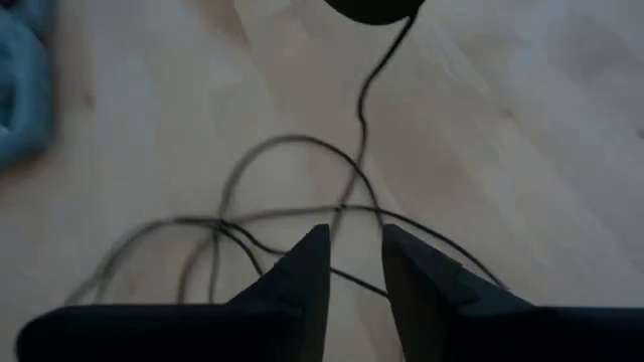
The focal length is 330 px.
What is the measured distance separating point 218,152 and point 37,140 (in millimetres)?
135

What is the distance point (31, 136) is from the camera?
22.7cm

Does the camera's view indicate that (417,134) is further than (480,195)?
Yes

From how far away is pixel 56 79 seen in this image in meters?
0.272

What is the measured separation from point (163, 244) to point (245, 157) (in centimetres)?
7.4

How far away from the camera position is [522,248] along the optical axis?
0.167 m

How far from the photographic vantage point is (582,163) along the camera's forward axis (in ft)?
0.590

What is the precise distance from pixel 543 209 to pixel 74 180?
29.9 centimetres

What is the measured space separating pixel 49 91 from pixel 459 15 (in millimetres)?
323

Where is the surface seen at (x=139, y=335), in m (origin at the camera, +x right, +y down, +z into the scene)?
(-0.020, 0.017, 0.035)

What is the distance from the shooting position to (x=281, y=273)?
70mm

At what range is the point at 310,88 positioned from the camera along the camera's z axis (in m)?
0.228

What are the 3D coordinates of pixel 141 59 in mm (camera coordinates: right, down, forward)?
(-151, -102, 267)

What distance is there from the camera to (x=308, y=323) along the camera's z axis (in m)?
0.060

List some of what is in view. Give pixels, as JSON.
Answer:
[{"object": "puck", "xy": [370, 8]}, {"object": "strand", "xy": [352, 191]}]

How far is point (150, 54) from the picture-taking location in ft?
0.878
